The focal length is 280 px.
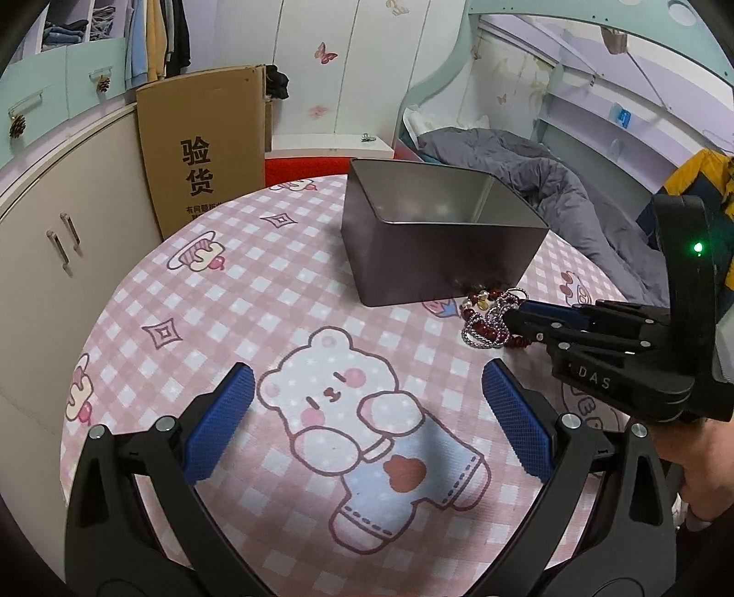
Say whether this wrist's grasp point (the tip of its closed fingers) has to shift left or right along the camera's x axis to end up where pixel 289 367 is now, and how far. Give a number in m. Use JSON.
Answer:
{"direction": "left", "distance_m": 0.045}

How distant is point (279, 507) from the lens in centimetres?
9.5

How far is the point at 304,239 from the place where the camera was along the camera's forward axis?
23.2 cm

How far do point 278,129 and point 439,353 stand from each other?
64.08 inches

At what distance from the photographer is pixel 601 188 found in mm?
1306

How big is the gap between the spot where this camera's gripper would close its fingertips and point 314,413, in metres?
0.043

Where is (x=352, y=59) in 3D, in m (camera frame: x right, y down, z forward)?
(-0.095, -1.224, 1.196)

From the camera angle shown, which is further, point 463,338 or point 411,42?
point 411,42

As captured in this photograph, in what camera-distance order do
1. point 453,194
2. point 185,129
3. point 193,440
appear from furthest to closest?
point 185,129 → point 453,194 → point 193,440

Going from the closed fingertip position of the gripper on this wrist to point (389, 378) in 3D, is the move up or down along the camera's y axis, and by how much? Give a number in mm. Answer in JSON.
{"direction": "down", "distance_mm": 19}

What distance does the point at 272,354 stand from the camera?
155 millimetres

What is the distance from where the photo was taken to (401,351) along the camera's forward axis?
0.559 ft

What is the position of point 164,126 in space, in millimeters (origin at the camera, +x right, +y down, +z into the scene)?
(-666, -512, 632)

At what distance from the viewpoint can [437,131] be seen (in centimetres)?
135.2

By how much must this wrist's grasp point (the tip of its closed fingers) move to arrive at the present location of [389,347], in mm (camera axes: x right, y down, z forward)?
(13, 5, 40)

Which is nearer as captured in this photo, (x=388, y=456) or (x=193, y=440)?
(x=193, y=440)

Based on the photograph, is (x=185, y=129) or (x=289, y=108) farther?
(x=289, y=108)

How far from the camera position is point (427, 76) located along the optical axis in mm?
1342

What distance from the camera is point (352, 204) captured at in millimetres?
199

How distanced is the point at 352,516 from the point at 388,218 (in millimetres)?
232

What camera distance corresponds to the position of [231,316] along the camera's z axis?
16.7 centimetres

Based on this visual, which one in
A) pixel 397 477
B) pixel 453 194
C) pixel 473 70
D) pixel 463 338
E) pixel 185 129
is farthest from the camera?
pixel 473 70

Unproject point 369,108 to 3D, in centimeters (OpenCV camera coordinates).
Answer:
(-0.2, -102.7, 143.6)

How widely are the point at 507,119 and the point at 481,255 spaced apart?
208.0 centimetres

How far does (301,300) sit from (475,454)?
14.5 cm

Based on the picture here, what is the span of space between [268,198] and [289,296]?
0.450 feet

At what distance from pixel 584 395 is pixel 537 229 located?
13.3cm
